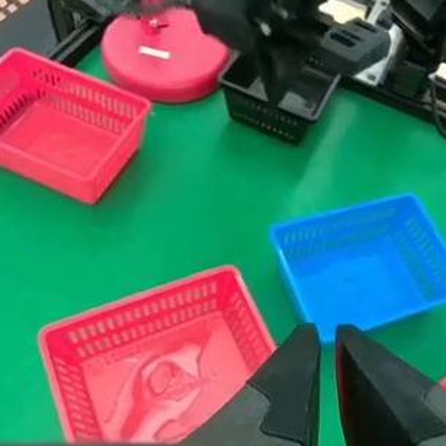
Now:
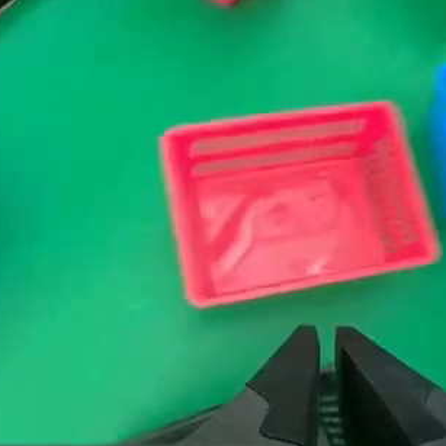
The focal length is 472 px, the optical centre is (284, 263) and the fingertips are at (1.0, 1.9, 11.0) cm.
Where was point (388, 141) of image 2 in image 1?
[238, 294]
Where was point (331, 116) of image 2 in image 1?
[186, 286]
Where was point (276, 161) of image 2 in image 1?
[148, 330]
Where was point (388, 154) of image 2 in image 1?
[240, 306]
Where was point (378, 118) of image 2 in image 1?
[226, 278]
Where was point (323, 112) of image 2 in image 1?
[177, 284]
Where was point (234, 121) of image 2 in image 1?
[102, 308]
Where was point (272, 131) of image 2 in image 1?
[137, 308]
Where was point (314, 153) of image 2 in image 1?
[179, 316]
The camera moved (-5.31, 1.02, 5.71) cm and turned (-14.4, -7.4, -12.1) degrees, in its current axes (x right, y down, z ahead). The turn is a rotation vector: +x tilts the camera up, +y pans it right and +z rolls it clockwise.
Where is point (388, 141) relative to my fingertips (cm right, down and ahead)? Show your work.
Match in image 1: (238, 294)
Lens distortion: small
With the camera's turn undone = (238, 294) rotated by (14.4, 7.4, 12.1) degrees = (306, 171)
Shift in x = 306 − 388 = -82 px
Pixels from centre = 306 − 284 = 22 px
Depth = (focal length × move right − pixels from centre × move ahead) ÷ shift = (472 × (-5.31) − 22 × 5.71) ÷ (-82) = (-2506.32 − 125.62) ÷ (-82) = -2631.94 ÷ (-82) = 32.1 cm
Right of the camera = (x − centre x) × depth ÷ focal length = (388 − 284) × 32.1 ÷ 472 = 7.1 cm
Down from the camera = (y − centre y) × depth ÷ focal length = (141 − 263) × 32.1 ÷ 472 = -8.3 cm
Offset = (right, down, depth) − fingertips = (7.1, -8.3, 32.1) − (1.0, 1.9, 11.0) = (6.1, -10.2, 21.1) cm
Between the fingers? no
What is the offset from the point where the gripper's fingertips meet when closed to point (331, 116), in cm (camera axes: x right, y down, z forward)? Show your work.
Match in image 1: (186, 286)
Lens distortion: small
With the camera's turn undone = (186, 286) rotated by (14.4, 7.4, 12.1) degrees = (257, 152)
Shift in x = 257 − 331 = -74 px
Pixels from centre = 257 − 284 = -27 px
Depth = (focal length × move right − pixels from centre × move ahead) ÷ shift = (472 × (-5.31) − (-27) × 5.71) ÷ (-74) = (-2506.32 − (-154.17)) ÷ (-74) = -2352.15 ÷ (-74) = 31.8 cm
Right of the camera = (x − centre x) × depth ÷ focal length = (331 − 284) × 31.8 ÷ 472 = 3.2 cm
Down from the camera = (y − centre y) × depth ÷ focal length = (116 − 263) × 31.8 ÷ 472 = -9.9 cm
Offset = (right, down, depth) − fingertips = (3.2, -9.9, 31.8) − (1.0, 1.9, 11.0) = (2.2, -11.8, 20.8) cm
Between the fingers? no
